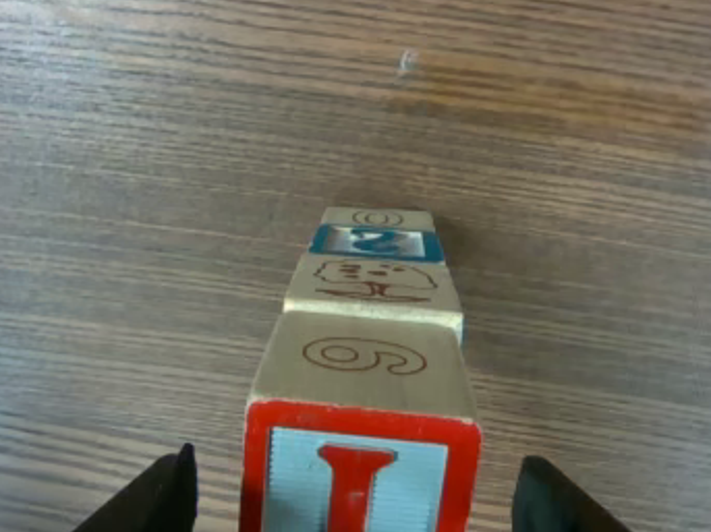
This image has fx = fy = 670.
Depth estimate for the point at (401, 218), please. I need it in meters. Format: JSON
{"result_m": 0.184}
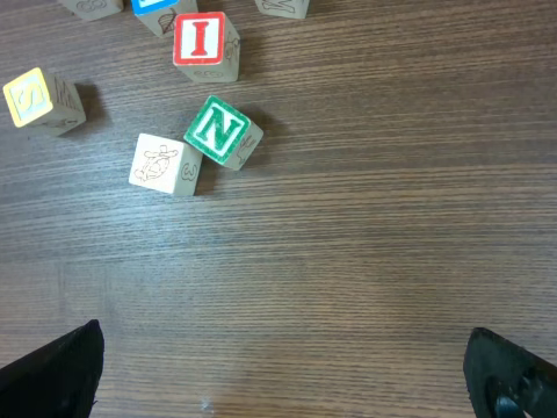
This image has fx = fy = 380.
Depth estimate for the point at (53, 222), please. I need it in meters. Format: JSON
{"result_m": 0.265}
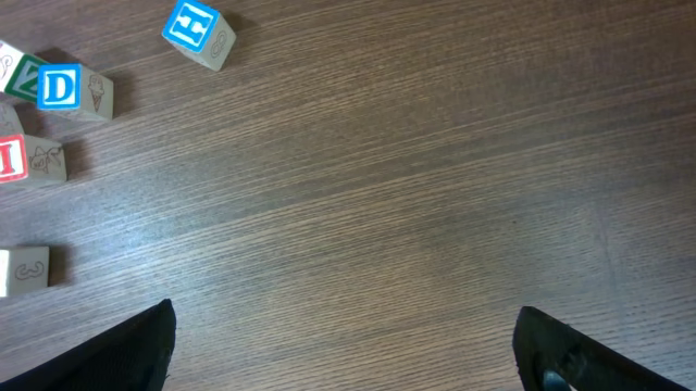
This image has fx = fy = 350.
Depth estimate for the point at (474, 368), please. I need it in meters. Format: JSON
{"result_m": 0.231}
